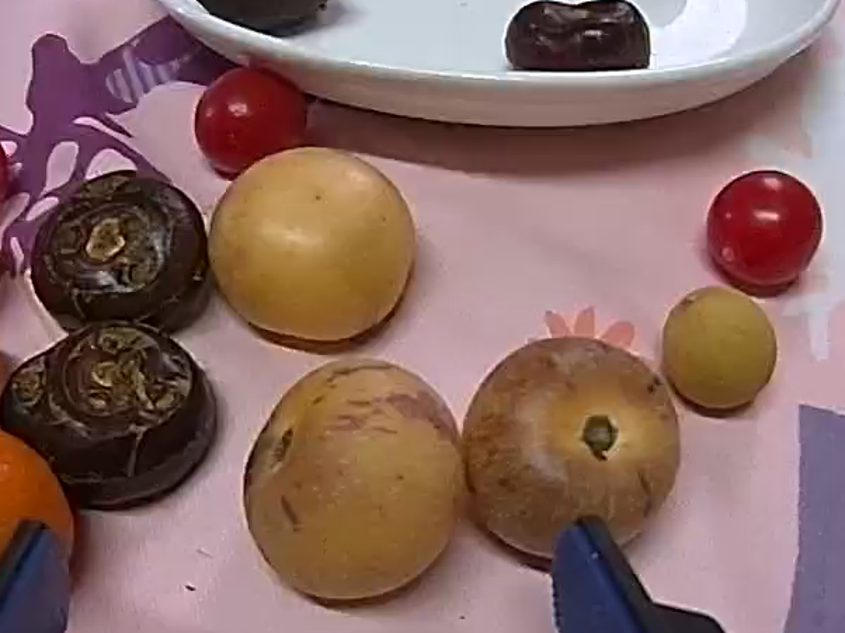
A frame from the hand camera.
Query: Grasp planning: width of the tan fruit at 354,469? In cm, please. Leave out the unit.
Result: 3.7
Query: Who is nearer to the camera, the tan fruit at 354,469 or the white plate at 409,38?
Result: tan fruit
